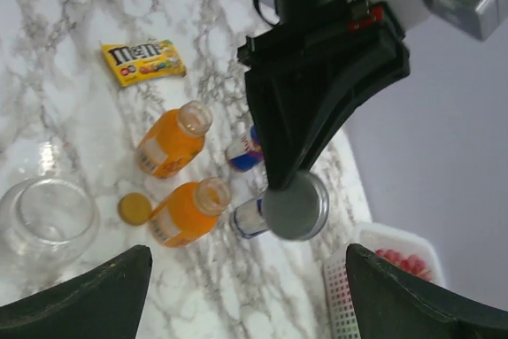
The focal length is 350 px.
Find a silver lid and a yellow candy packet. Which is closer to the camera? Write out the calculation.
Silver lid: pixel (296, 210), depth: about 25.1 cm
Yellow candy packet: pixel (150, 59), depth: about 50.4 cm
Comparison: 25.1 < 50.4
Answer: silver lid
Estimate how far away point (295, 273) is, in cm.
56.7
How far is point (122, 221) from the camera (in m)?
0.415
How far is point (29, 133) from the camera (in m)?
0.384
